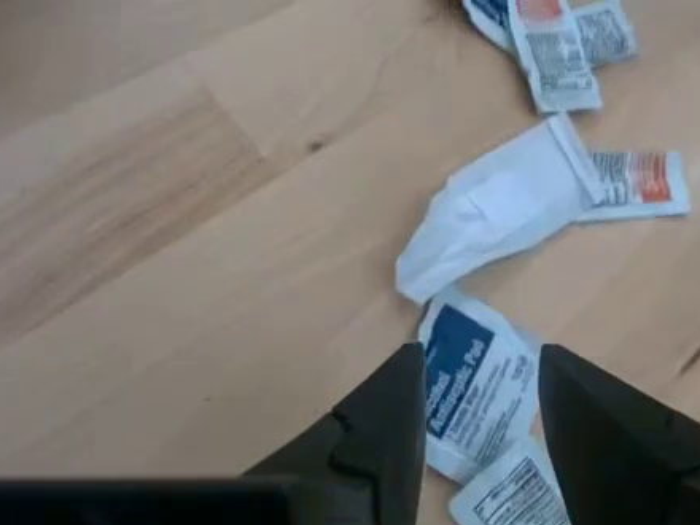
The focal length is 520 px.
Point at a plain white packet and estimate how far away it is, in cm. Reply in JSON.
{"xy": [516, 196], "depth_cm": 17.7}
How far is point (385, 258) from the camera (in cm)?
15.8
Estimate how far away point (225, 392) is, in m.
0.135
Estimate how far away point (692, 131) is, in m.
0.215
